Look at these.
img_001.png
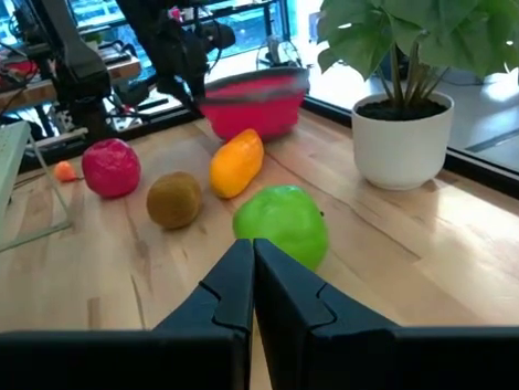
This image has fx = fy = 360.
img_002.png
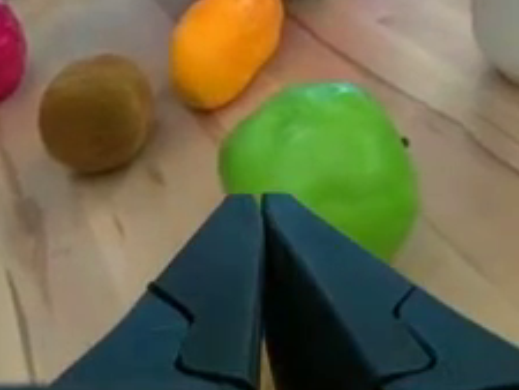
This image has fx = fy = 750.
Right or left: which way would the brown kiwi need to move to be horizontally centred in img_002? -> right
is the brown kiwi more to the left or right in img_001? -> left
